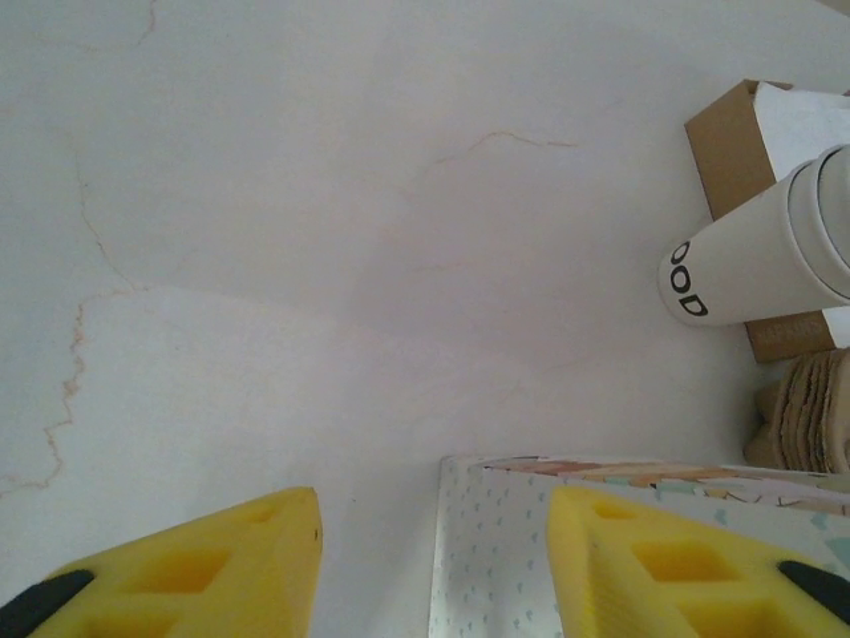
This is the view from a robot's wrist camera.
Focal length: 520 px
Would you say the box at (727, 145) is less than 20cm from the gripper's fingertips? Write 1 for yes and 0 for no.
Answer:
0
